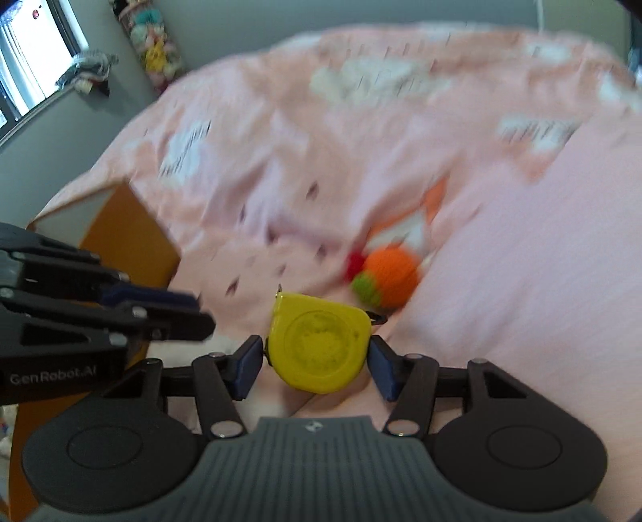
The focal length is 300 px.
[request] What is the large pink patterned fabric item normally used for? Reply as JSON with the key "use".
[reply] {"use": "covering a bed and keeping a sleeper warm"}
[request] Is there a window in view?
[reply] Yes, part of a window shows in the upper left corner.
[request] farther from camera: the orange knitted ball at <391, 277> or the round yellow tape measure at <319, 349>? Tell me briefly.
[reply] The orange knitted ball.
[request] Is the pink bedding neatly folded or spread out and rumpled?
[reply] Spread out and rumpled
